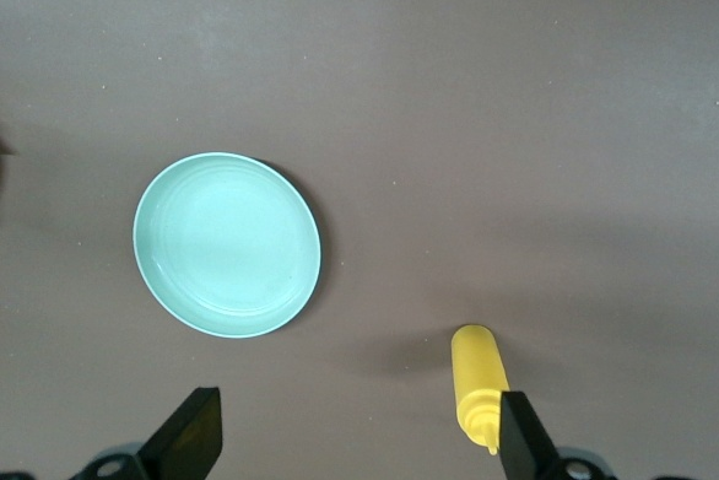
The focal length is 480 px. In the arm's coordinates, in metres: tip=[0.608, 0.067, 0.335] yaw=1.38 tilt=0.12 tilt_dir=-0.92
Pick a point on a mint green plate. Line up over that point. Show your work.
Mint green plate: pixel (227, 249)
Spot straight below the gripper: (406, 220)
Gap right in the picture ≈ -0.191 m
Gap up in the picture ≈ -0.032 m
Picture right, in the arm's axes = (cos(yaw), sin(yaw)) = (cos(1.38), sin(1.38)) = (0.190, 0.982)
Picture up, in the arm's axes = (-sin(yaw), cos(yaw)) = (-0.982, 0.190)
Move = gap right × picture right + gap up × picture up = -0.191 × (0.190, 0.982) + (-0.032) × (-0.982, 0.190) = (-0.005, -0.194) m
New position = tip + move = (0.608, 0.067) + (-0.005, -0.194) = (0.603, -0.127) m
Distance to move = √((-0.005)² + (-0.194)²) = 0.194 m
Lined up to begin with (within 0.02 m)? 0.194 ≥ 0.02, so no
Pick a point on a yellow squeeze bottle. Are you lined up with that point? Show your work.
Yellow squeeze bottle: pixel (479, 370)
Spot straight below the gripper: (406, 220)
Gap right in the picture ≈ 0.065 m
Gap up in the picture ≈ -0.105 m
Picture right, in the arm's axes = (cos(yaw), sin(yaw)) = (cos(1.38), sin(1.38)) = (0.190, 0.982)
Picture up, in the arm's axes = (-sin(yaw), cos(yaw)) = (-0.982, 0.190)
Move = gap right × picture right + gap up × picture up = 0.065 × (0.190, 0.982) + (-0.105) × (-0.982, 0.190) = (0.115, 0.044) m
New position = tip + move = (0.608, 0.067) + (0.115, 0.044) = (0.723, 0.111) m
Distance to move = √(0.115² + 0.044²) = 0.123 m
Lined up (within 0.02 m)? 0.123 ≥ 0.02, so no
